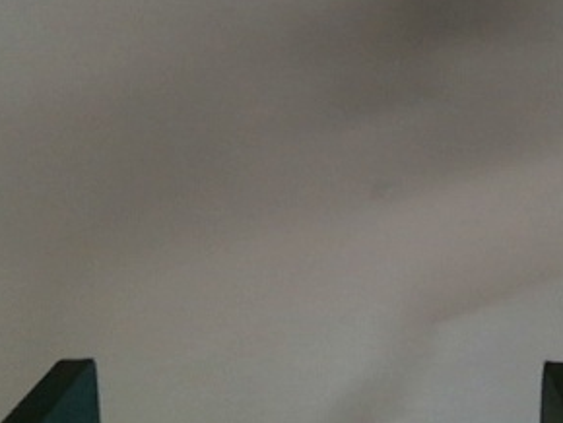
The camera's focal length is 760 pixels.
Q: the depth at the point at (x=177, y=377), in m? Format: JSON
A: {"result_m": 0.684}
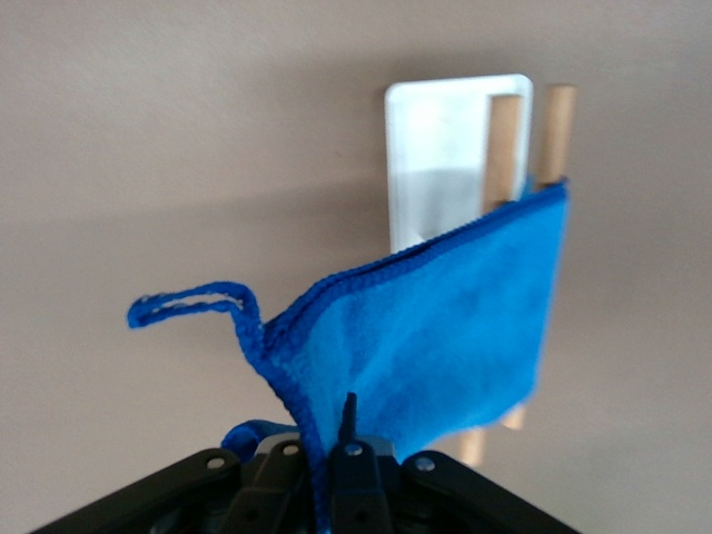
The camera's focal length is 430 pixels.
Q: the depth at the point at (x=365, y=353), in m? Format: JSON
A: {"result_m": 0.179}
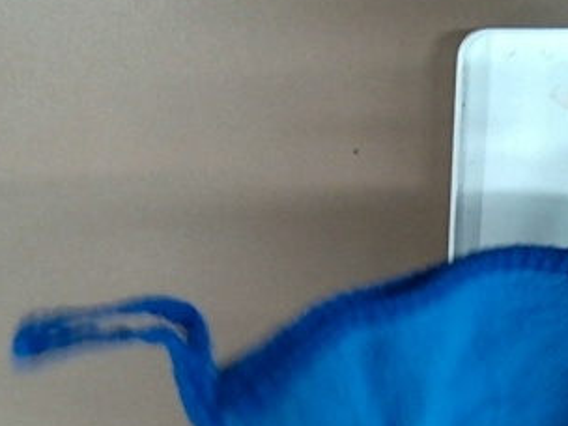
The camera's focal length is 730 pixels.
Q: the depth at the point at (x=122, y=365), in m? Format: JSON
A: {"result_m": 0.332}
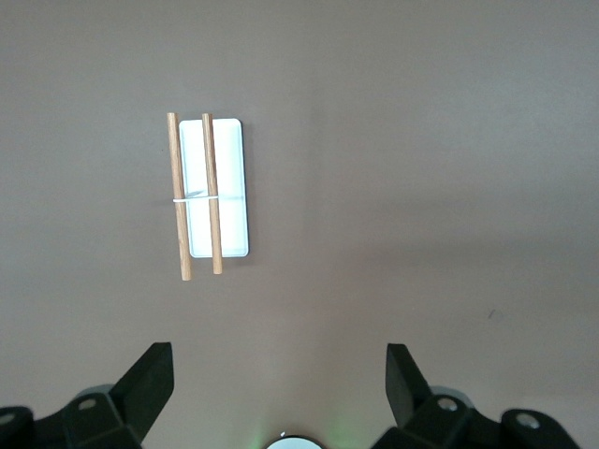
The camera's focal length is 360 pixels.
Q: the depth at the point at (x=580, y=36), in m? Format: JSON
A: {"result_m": 0.583}
